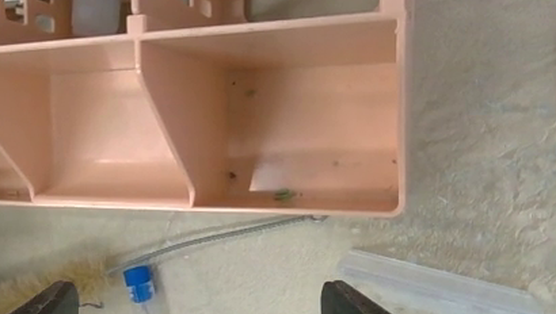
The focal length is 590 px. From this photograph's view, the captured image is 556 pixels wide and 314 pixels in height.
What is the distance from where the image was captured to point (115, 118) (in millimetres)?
267

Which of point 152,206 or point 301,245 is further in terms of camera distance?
point 301,245

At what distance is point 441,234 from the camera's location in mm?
257

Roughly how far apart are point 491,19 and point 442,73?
27 mm

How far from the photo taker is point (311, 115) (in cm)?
26.8

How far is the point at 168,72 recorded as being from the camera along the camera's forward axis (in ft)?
0.696

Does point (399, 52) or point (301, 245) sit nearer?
point (399, 52)

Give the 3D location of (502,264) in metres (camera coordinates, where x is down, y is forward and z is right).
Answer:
(0.045, 0.251, 0.092)

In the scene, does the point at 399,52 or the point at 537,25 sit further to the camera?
the point at 537,25

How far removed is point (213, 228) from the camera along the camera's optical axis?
0.282 meters

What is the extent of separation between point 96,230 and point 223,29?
155 mm

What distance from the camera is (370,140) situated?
262 mm

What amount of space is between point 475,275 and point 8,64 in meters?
0.210

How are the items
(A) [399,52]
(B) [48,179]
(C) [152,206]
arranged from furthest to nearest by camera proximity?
(B) [48,179], (C) [152,206], (A) [399,52]

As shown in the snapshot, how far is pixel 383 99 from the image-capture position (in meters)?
0.260

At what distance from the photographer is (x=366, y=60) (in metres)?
0.247

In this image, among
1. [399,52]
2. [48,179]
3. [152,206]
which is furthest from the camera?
[48,179]

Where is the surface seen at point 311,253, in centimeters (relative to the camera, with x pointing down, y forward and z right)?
(4.5, 27.1, 1.5)

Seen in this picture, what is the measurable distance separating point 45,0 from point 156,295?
0.153 metres

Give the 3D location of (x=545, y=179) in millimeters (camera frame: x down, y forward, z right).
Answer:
(10, 248, 105)

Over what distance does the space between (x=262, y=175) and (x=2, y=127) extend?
11.5 centimetres

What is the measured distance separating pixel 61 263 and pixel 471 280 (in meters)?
0.203

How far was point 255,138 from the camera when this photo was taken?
0.899 ft
